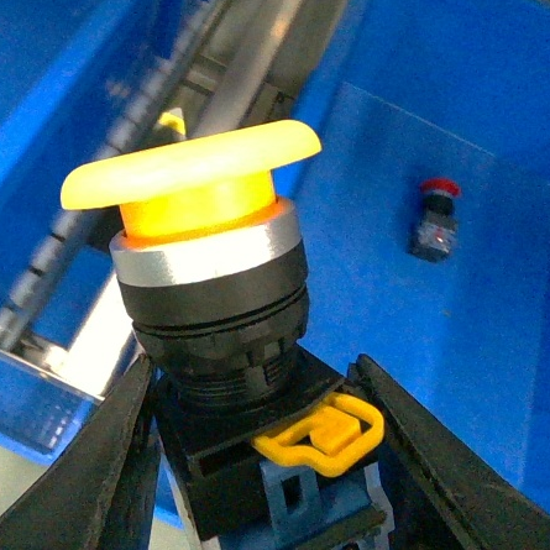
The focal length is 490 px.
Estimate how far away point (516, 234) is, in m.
0.500
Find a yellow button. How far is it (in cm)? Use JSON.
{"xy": [192, 179], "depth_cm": 6.8}
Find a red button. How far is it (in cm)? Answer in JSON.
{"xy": [436, 219], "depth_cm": 45.8}
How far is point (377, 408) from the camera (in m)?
0.080
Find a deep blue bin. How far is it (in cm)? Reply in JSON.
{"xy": [517, 329], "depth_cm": 45.7}
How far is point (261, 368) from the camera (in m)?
0.078
